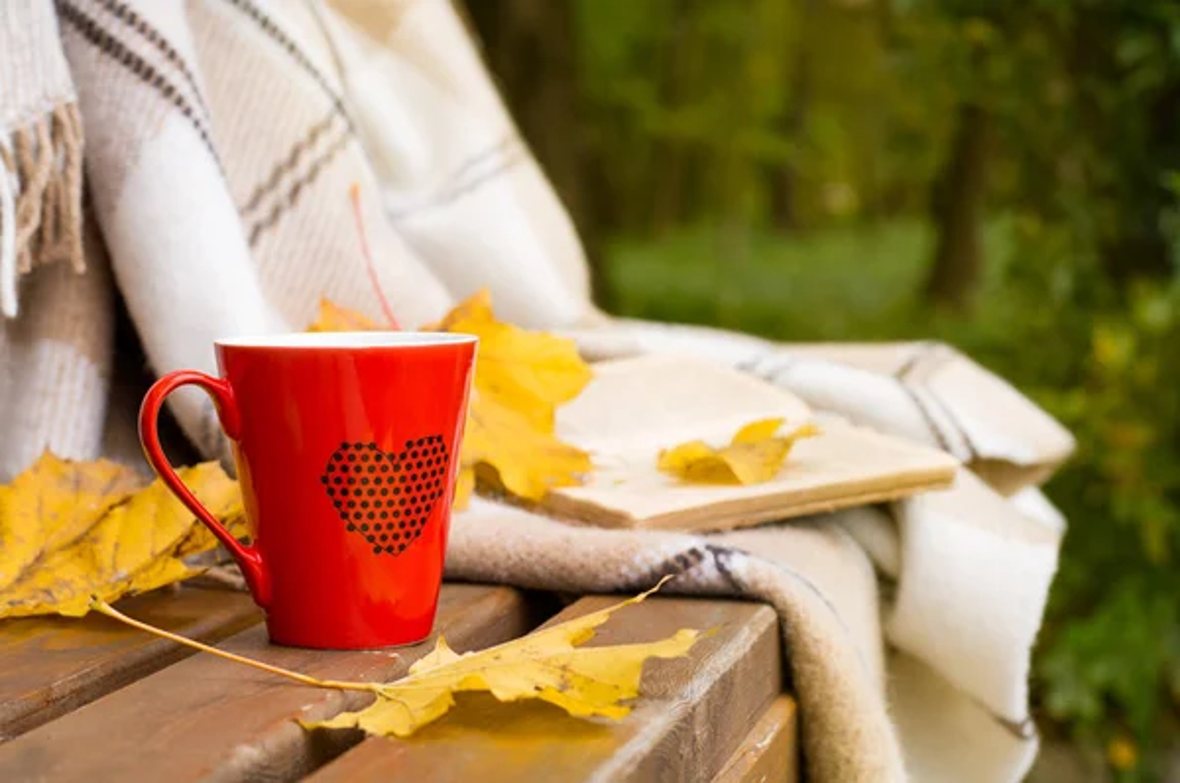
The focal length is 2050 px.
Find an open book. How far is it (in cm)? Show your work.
Position in the image: (712, 416)
Edges: (559, 435), (952, 471)
Size in the image = sqrt((952 - 559)**2 + (471 - 435)**2) = 395 px
Physical size ~ 17.0 cm
Distance = focal length * physical size / size in the image = 2050 * 17.0 / 395 = 88.2 cm
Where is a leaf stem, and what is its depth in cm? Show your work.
Position in the image: (225, 654)
Edges: (91, 606), (372, 691)
Size in the image = sqrt((372 - 91)**2 + (691 - 606)**2) = 294 px
Physical size ~ 9.8 cm
Distance = focal length * physical size / size in the image = 2050 * 9.8 / 294 = 68.3 cm
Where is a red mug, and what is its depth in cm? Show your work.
Position in the image: (337, 475)
Edges: (321, 333), (356, 648)
Size in the image = sqrt((356 - 321)**2 + (648 - 333)**2) = 317 px
Physical size ~ 10.6 cm
Distance = focal length * physical size / size in the image = 2050 * 10.6 / 317 = 68.5 cm
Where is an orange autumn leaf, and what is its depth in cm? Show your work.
Position in the image: (508, 402)
Edges: (329, 301), (573, 484)
Size in the image = sqrt((573 - 329)**2 + (484 - 301)**2) = 305 px
Physical size ~ 12.5 cm
Distance = focal length * physical size / size in the image = 2050 * 12.5 / 305 = 84.0 cm
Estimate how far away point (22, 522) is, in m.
0.760
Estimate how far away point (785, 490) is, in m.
0.812
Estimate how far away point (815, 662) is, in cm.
74.8
